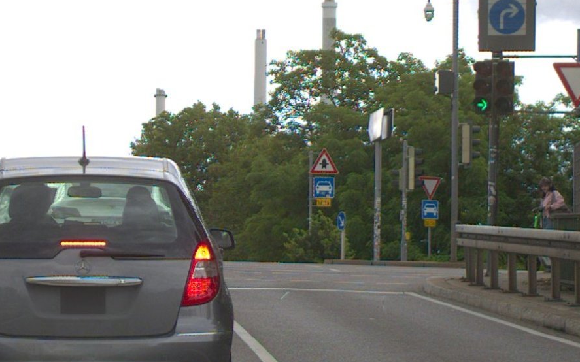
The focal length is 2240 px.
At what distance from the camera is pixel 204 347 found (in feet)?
40.4

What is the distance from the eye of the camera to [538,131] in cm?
7814

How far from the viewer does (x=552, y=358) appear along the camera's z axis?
61.0ft

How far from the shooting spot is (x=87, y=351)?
12.2 meters

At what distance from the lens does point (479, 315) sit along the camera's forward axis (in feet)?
83.0

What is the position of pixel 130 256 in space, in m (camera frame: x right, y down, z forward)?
(-0.90, 0.42, 12.54)

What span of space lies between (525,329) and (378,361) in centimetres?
533

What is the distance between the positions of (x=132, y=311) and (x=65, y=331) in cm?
39

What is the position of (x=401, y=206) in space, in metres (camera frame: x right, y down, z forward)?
(3.21, 0.72, 64.95)

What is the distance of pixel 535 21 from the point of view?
3591 centimetres

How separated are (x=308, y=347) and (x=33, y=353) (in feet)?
24.1

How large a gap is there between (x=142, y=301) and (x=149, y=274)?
17cm

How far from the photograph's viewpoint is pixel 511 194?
7441 centimetres

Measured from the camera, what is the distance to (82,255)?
40.1ft

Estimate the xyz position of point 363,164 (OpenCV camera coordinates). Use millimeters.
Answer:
(2577, -580, 79434)

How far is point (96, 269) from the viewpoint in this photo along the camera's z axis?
12.3 meters
